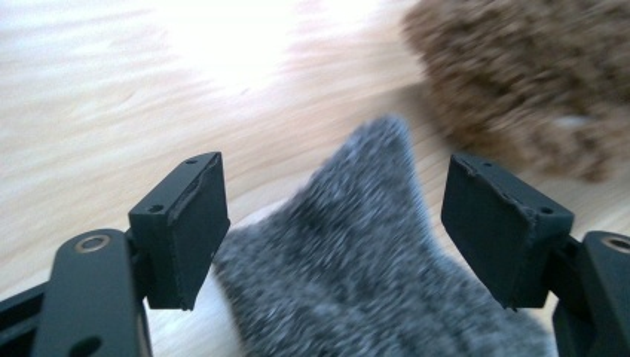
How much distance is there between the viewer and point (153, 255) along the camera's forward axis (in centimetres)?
7.4

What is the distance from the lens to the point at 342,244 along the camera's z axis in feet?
0.566

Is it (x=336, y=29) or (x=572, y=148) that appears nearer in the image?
(x=572, y=148)

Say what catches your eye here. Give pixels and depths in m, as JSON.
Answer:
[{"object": "cloth", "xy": [357, 283], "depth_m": 0.166}]

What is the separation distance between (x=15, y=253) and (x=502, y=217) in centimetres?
21.4

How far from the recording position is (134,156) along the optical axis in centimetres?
19.7

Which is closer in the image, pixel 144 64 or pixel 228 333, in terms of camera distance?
pixel 228 333

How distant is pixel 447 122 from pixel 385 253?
0.111m

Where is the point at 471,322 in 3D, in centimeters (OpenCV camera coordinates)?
(7.8, 7.1, 15.9)

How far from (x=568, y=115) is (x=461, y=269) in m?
0.111

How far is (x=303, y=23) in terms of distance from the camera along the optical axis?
0.287m

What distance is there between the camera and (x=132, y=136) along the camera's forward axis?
0.204m

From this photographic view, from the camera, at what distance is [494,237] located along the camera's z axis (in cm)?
8.4

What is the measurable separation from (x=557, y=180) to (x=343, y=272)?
0.541ft

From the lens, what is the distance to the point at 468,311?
16.1cm

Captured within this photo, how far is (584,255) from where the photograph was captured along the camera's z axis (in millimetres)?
64

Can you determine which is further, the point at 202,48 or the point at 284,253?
the point at 202,48

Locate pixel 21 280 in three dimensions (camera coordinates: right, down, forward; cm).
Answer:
(-14.1, 4.9, 15.4)
